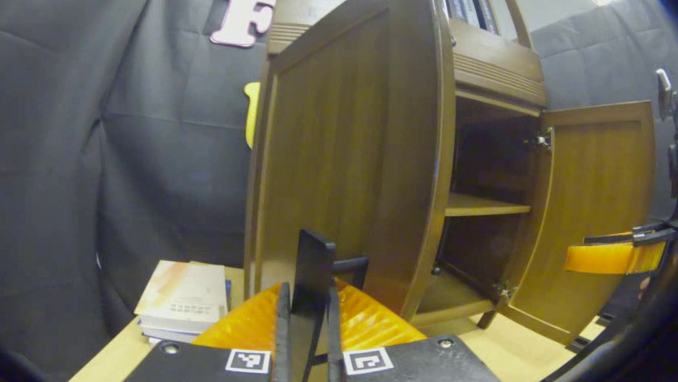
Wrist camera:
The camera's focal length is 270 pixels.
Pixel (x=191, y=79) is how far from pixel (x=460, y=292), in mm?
1117 mm
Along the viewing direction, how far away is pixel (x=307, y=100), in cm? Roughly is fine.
25 cm
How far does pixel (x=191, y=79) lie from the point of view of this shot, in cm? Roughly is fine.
74 cm
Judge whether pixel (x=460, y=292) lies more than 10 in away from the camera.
Yes
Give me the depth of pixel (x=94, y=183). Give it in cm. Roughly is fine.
59 cm
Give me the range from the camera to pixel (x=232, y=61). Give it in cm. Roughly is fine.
78 cm
